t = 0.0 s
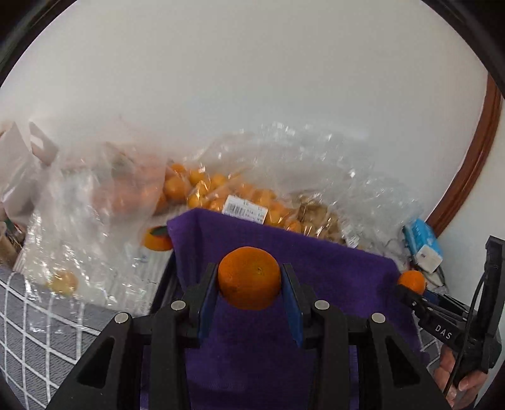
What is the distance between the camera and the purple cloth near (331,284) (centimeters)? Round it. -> The purple cloth near (331,284) appears at a camera distance of 23 cm.
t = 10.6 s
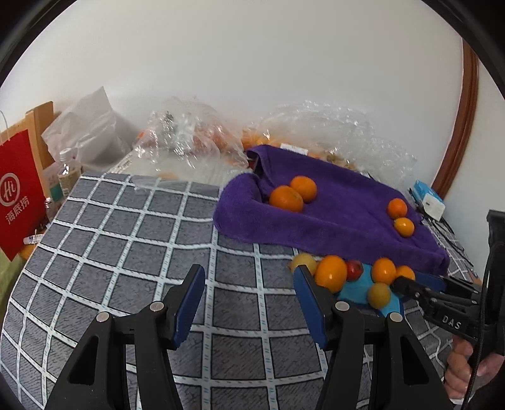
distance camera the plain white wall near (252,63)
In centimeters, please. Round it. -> Along the camera's viewing axis, the plain white wall near (252,63) is 34 cm out.
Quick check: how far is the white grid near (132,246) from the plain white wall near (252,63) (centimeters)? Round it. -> distance from the white grid near (132,246) to the plain white wall near (252,63) is roughly 44 cm
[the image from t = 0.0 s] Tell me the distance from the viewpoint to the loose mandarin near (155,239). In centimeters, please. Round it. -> Seen from the camera, the loose mandarin near (155,239) lies at a depth of 21 cm.
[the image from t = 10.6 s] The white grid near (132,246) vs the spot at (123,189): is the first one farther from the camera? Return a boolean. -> false
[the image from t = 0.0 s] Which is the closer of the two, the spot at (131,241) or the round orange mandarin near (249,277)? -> Of the spot at (131,241) and the round orange mandarin near (249,277), the camera is closer to the round orange mandarin near (249,277).
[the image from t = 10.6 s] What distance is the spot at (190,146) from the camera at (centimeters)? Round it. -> The distance between the lens and the spot at (190,146) is 28 cm.
